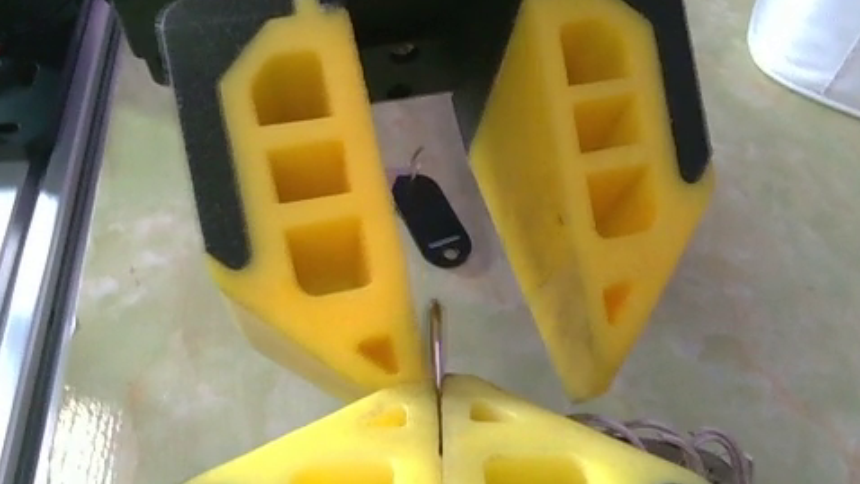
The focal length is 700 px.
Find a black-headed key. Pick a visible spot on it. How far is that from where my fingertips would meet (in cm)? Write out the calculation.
Where the fingertips would meet: pixel (439, 414), depth ≈ 9.3 cm
Black-headed key: pixel (430, 218), depth ≈ 29.8 cm
Forward = object depth - fingertip depth = 29.8 - 9.3 = 20.5 cm
Right of the fingertips ≈ 0.0 cm
Down from the fingertips ≈ -0.3 cm
Straight-line distance = sqrt(forward^2 + right^2 + down^2) = sqrt(20.5^2 + 0.0^2 + (-0.3)^2) = 20.5 cm
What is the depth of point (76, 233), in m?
0.281
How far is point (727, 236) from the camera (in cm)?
30.9
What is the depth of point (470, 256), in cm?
29.0
